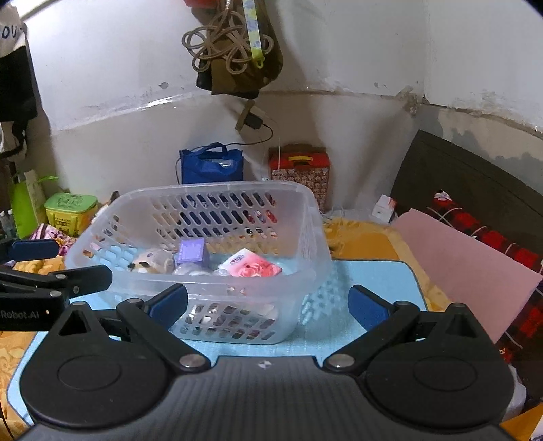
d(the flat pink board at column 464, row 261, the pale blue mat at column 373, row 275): 46 cm
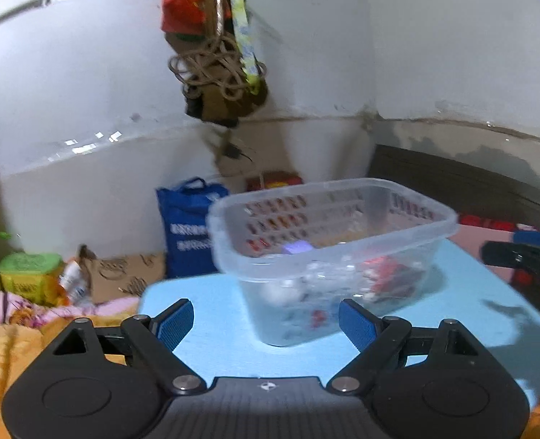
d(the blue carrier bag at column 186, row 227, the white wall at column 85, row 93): 62 cm
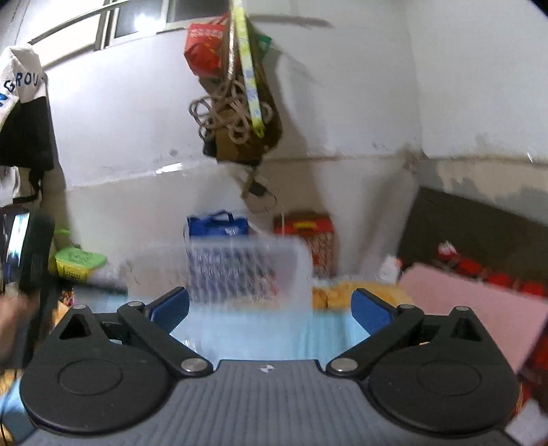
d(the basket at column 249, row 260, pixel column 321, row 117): 86 cm
